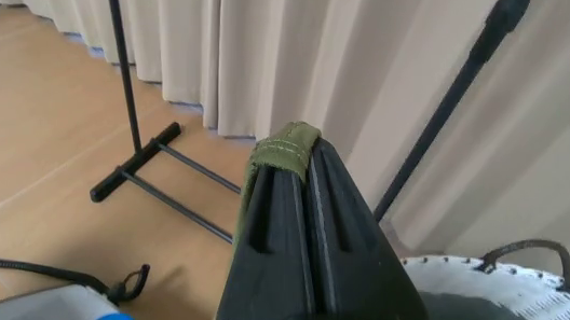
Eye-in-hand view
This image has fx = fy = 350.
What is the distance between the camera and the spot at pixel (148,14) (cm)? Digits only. 109.3
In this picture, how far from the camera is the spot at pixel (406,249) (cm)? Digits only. 113.7
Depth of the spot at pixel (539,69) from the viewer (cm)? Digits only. 71.9
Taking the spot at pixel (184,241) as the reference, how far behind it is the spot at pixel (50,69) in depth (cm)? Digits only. 32.9
